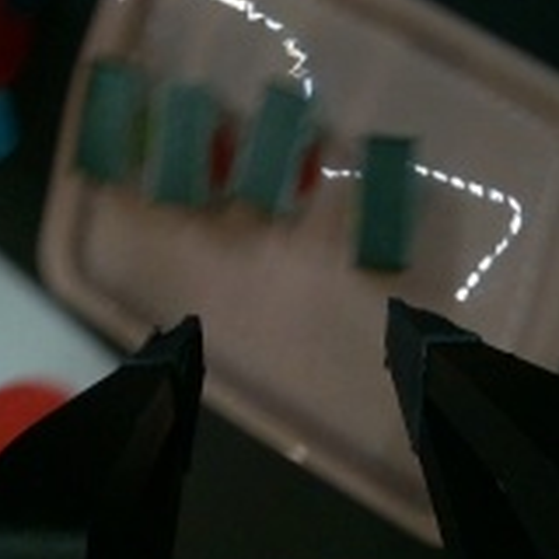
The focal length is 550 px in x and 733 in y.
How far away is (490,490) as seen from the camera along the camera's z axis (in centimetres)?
11.4

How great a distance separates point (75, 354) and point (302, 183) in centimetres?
12.2

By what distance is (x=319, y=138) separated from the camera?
233mm

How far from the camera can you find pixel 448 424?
11.5 cm

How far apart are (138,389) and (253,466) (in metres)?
0.150

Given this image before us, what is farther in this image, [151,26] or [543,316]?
[151,26]

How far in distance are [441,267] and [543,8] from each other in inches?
3.40

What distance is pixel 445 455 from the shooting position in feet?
0.390

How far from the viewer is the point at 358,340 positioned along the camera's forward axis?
0.234m

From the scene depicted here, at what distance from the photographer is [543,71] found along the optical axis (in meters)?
0.213

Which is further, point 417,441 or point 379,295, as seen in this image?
point 379,295

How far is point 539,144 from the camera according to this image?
21.9cm

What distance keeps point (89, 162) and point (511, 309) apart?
17.4 centimetres

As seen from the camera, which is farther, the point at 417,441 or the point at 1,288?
the point at 1,288

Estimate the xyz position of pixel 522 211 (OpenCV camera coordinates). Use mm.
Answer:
(98, -21, 221)

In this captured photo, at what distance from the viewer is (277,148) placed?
0.727 ft

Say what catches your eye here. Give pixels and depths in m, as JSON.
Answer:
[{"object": "single pink tray", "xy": [504, 218], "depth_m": 0.222}]

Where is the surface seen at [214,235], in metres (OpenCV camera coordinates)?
(-0.029, -0.015, 0.242)
